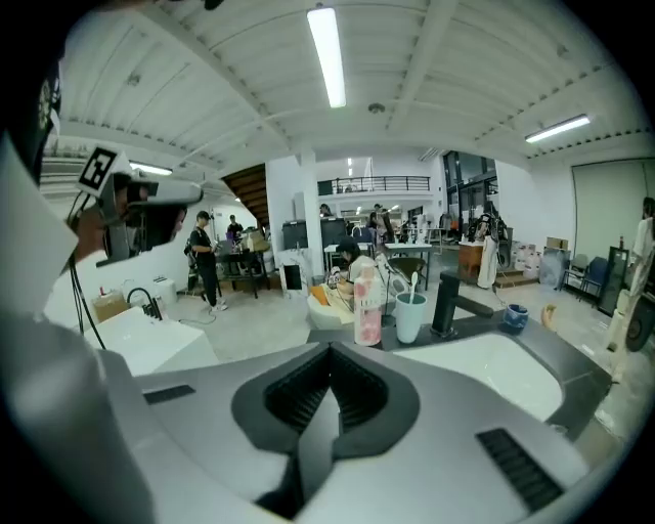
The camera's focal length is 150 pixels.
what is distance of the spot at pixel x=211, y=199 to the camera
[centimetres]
about 400 centimetres
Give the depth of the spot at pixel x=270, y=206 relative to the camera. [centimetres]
about 292 centimetres
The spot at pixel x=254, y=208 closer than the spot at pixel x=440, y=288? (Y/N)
N
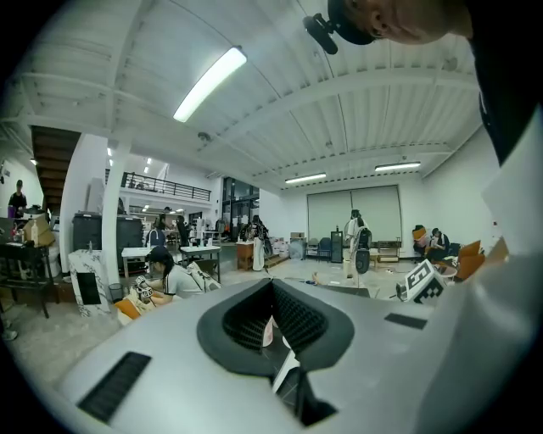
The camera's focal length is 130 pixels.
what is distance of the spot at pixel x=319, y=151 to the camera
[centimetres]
about 262 centimetres
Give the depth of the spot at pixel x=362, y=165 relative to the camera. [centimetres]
about 308 centimetres
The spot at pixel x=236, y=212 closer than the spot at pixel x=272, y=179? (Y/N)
N
